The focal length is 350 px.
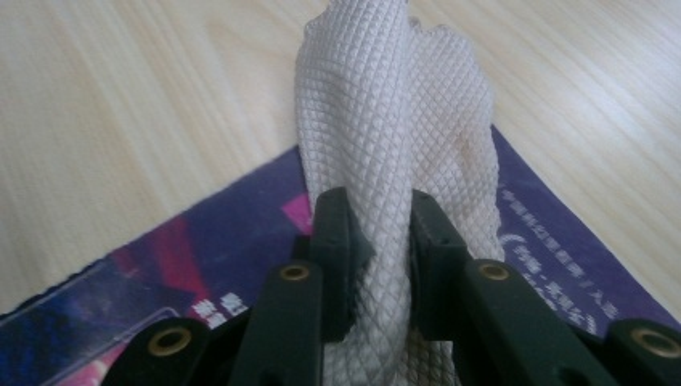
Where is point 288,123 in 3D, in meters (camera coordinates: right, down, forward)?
(-0.020, -0.027, 0.137)

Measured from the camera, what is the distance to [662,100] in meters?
0.155

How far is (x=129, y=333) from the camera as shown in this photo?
0.326 feet

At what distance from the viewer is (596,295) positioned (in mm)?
112

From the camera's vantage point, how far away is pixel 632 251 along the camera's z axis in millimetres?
128

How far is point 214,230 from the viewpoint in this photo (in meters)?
0.111

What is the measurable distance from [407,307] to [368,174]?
3.2 centimetres

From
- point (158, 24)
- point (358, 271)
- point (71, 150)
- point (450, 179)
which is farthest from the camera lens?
point (158, 24)

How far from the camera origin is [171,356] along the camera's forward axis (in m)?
0.052

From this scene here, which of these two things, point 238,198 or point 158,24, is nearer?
point 238,198

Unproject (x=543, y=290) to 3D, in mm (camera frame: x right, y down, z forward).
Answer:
(65, 31, 111)

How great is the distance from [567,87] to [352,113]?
0.121 m

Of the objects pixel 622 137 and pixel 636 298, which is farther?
pixel 622 137

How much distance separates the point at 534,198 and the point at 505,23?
94mm

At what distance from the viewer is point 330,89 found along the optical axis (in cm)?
9.5

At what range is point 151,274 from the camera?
105 millimetres

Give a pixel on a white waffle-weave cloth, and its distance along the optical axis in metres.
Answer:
(394, 135), 0.085 metres
